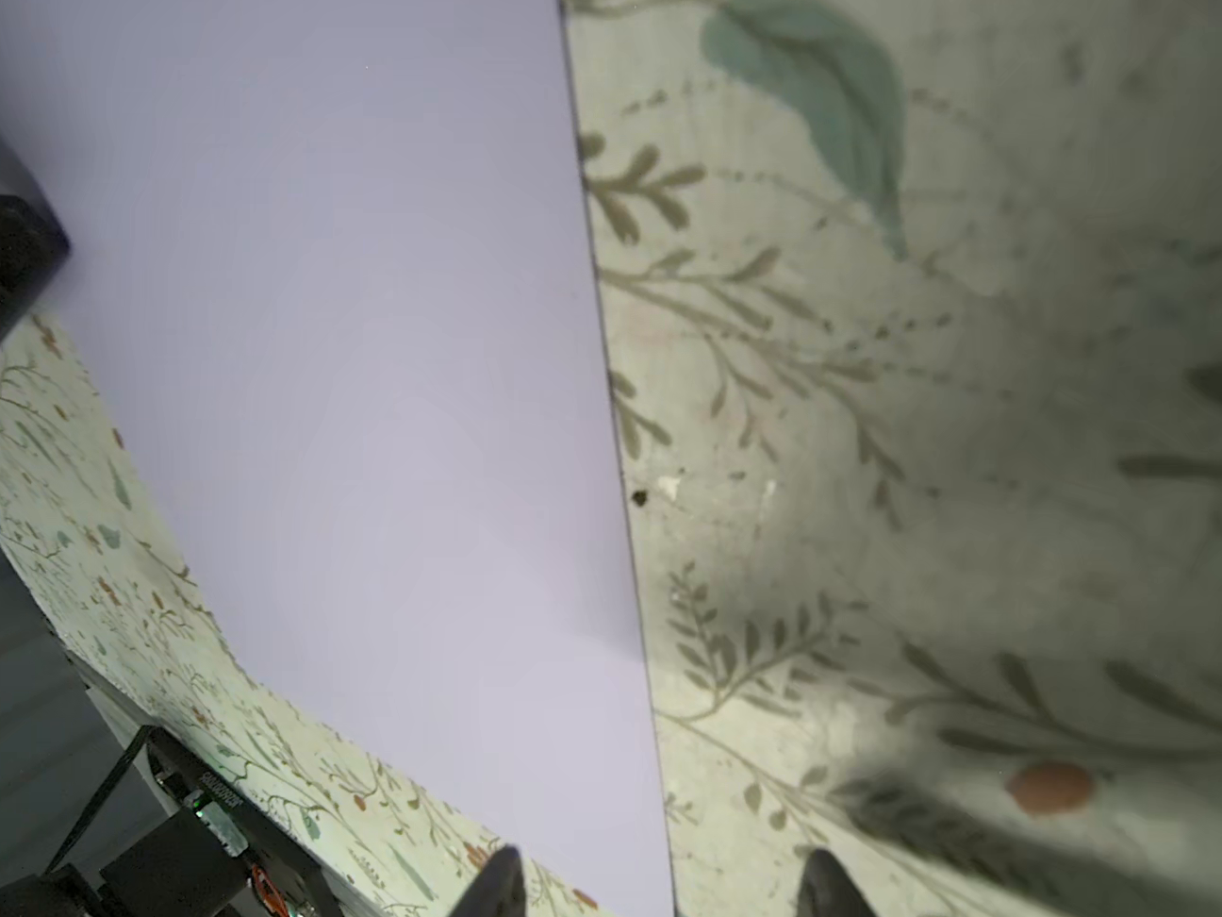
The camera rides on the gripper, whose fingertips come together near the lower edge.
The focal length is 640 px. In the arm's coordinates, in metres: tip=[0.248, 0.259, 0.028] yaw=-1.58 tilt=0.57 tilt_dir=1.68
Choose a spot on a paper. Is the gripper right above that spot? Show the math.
Paper: at (295, 145)
Spot straight below the gripper: (738, 778)
Offset right in the picture ≈ -0.077 m
Offset up in the picture ≈ 0.089 m
Picture right, in the arm's axes = (cos(yaw), sin(yaw)) = (cos(-1.58), sin(-1.58)) = (-0.009, -1.000)
Picture up, in the arm's axes = (-sin(yaw), cos(yaw)) = (1.000, -0.009)
Move = offset right × picture right + offset up × picture up = -0.077 × (-0.009, -1.000) + 0.089 × (1.000, -0.009) = (0.090, 0.076) m
Target = tip + move = (0.248, 0.259) + (0.090, 0.076) = (0.338, 0.335) m
Length of the move = √(0.090² + 0.076²) = 0.118 m
Lined up (within 0.02 m)? 0.118 ≥ 0.02, so no
